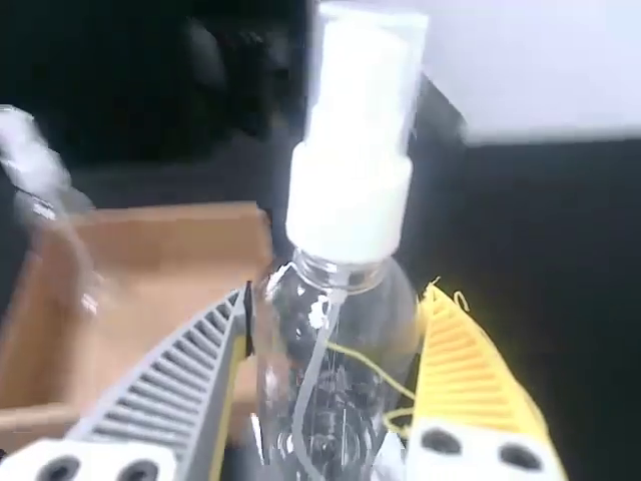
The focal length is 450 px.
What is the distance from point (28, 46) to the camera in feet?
1.658

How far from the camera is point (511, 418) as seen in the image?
8.3 centimetres

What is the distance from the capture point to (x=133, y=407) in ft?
0.279

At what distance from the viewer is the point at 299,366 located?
0.371 ft

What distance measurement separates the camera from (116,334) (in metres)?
0.342

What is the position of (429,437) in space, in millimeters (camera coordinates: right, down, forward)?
(21, 36, 80)

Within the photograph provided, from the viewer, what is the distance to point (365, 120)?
81mm

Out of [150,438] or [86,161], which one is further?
[86,161]

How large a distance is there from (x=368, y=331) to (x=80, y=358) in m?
0.288

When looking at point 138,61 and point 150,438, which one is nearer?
point 150,438

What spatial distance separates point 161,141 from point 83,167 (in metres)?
0.107

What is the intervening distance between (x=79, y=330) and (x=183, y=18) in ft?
1.229

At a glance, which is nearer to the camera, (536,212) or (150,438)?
(150,438)

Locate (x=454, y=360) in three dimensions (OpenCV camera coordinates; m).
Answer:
(0.032, 0.028, 0.101)

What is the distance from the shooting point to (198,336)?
10.4 centimetres

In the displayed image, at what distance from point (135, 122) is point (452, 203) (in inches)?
15.94

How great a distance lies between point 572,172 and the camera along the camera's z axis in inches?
21.49

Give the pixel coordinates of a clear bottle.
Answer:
[336,342]
